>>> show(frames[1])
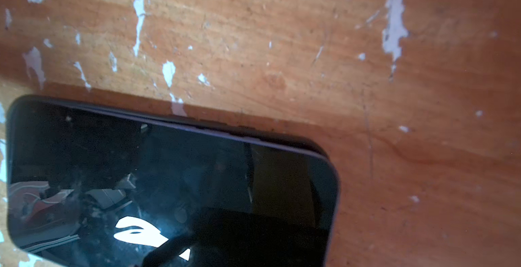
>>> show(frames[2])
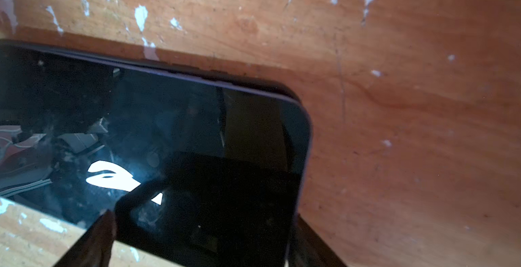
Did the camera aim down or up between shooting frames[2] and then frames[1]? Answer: up
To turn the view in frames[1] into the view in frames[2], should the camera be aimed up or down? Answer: down
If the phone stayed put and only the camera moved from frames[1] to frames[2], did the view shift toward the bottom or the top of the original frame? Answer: the bottom
